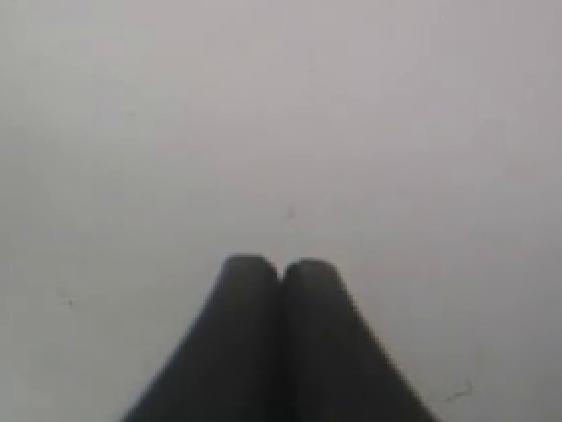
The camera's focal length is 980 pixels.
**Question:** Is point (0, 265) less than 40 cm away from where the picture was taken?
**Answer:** Yes

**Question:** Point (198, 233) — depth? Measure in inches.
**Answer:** About 10.6 in

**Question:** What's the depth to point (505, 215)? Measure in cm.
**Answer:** About 28.7 cm

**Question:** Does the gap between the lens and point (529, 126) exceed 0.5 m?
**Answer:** No

